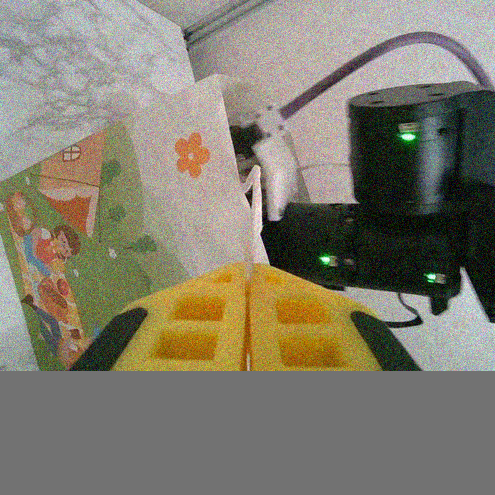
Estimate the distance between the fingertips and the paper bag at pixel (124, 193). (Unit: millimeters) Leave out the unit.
151

